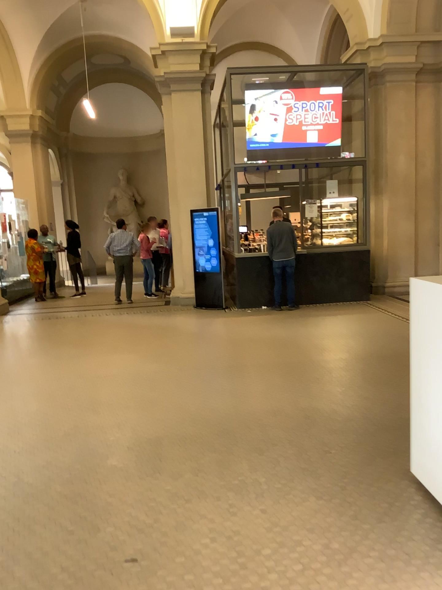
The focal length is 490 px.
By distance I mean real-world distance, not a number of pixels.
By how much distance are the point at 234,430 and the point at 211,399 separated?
694 millimetres

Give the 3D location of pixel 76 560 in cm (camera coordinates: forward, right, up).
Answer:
(224, -67, -122)

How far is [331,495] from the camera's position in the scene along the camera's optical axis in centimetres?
266

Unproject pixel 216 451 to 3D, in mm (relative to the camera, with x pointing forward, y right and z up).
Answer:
(3232, -36, -1045)

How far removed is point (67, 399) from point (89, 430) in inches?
32.1

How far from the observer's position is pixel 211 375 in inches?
190

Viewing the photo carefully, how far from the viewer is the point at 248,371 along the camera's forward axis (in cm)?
491

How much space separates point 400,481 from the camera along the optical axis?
278 centimetres

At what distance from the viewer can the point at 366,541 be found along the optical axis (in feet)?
7.45

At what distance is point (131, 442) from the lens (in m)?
3.43

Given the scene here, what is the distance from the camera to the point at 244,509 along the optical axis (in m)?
2.57

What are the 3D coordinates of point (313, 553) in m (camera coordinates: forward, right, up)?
(2.21, 0.41, -1.17)

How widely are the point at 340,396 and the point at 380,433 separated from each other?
28.8 inches

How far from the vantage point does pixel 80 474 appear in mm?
3016

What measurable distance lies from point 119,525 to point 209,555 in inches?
20.8

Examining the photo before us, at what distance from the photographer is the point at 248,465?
3031 mm
